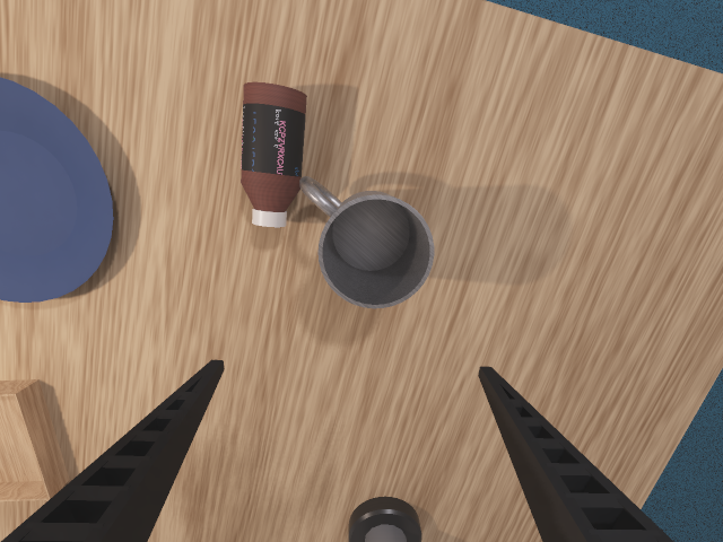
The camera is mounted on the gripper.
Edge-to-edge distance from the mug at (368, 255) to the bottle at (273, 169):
9mm
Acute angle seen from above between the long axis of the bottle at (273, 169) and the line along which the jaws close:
85°
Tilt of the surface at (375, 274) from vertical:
1°
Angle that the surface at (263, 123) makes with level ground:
5°
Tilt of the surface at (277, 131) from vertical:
71°
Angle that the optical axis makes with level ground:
75°
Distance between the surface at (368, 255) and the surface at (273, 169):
122mm
